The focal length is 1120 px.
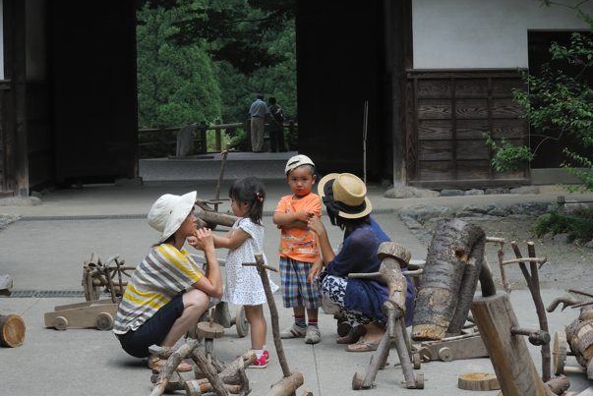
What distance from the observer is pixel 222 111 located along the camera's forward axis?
40.3 m

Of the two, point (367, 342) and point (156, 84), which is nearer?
point (367, 342)

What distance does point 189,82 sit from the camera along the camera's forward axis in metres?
36.8

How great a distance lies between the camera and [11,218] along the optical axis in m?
14.1

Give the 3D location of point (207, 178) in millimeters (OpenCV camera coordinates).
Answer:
(-1641, -361, 20503)

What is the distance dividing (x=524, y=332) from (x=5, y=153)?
12737 millimetres

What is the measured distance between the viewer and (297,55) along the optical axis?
19.9 m

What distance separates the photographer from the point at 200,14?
2978 cm

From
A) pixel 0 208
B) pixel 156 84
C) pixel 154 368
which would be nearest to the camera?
pixel 154 368

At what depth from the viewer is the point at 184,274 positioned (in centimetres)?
629

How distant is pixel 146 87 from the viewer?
120 ft

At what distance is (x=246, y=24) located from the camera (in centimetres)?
3822

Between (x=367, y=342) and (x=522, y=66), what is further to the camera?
(x=522, y=66)

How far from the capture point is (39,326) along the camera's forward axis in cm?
790

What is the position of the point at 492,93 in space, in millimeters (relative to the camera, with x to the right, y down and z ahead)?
(2758, -1469, 15751)

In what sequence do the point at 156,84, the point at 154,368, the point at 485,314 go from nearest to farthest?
the point at 485,314 → the point at 154,368 → the point at 156,84

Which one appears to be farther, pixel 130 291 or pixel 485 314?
pixel 130 291

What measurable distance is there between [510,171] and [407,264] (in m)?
9.90

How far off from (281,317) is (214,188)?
32.4 feet

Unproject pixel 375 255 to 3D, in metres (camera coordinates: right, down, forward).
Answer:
(0.48, 0.35, 6.80)

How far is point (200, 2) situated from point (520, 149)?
26.9m

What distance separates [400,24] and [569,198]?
3.42 meters

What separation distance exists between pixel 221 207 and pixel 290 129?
17.7m
